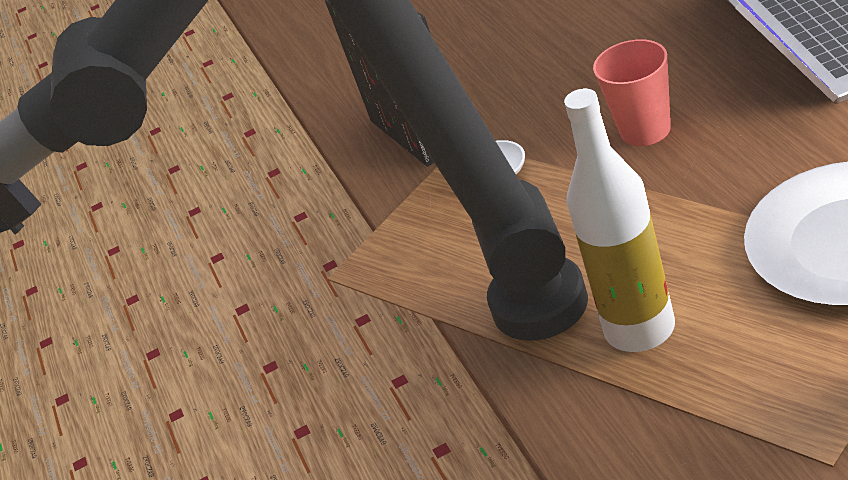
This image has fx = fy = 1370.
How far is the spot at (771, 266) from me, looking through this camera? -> 5ft.
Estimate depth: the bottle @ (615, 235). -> 4ft.
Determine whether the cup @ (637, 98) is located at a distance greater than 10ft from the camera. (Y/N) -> N.
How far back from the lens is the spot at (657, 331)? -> 5ft.
